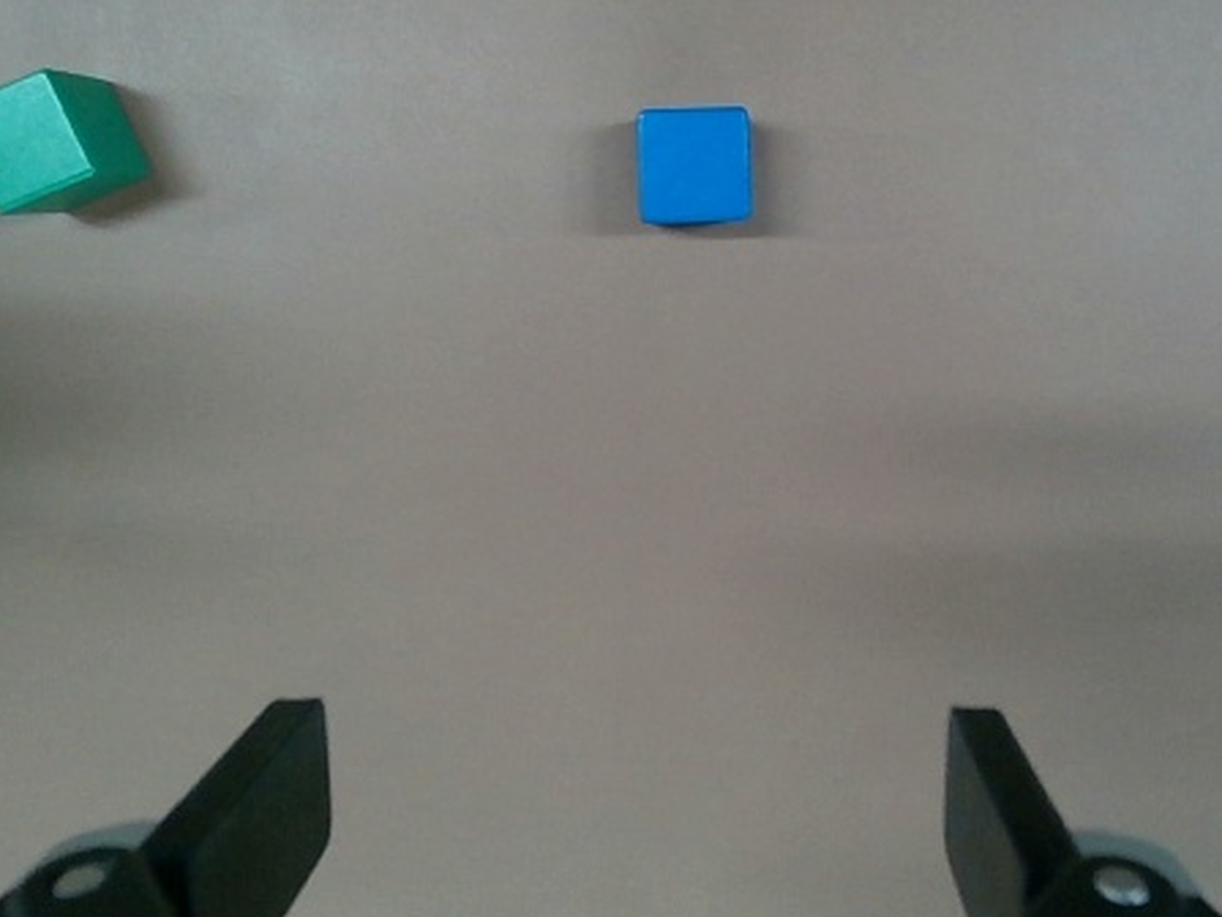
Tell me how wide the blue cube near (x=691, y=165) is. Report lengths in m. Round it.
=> Approx. 0.05 meters
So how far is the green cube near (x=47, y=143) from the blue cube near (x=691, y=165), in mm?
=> Approx. 280 millimeters
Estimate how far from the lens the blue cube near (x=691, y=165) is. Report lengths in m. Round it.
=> Approx. 0.47 meters
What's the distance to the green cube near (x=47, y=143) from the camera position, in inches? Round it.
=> Approx. 18 inches
